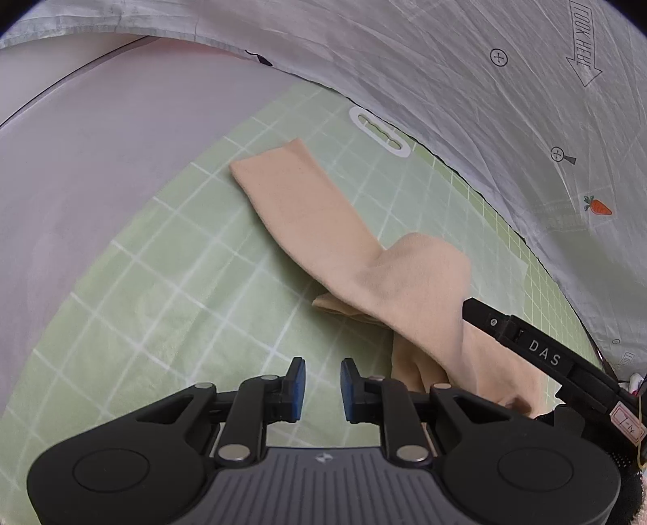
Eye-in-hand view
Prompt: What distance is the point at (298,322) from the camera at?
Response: 22.0cm

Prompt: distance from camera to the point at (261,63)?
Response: 31.1cm

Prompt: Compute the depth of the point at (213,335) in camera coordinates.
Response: 18.8cm

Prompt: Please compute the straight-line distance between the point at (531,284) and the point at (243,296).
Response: 49.3cm

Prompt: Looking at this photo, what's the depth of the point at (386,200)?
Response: 31.3cm

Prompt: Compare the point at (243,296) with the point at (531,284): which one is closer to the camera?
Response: the point at (243,296)

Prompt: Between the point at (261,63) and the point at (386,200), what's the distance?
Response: 25.6cm

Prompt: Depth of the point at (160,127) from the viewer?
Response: 21.5cm

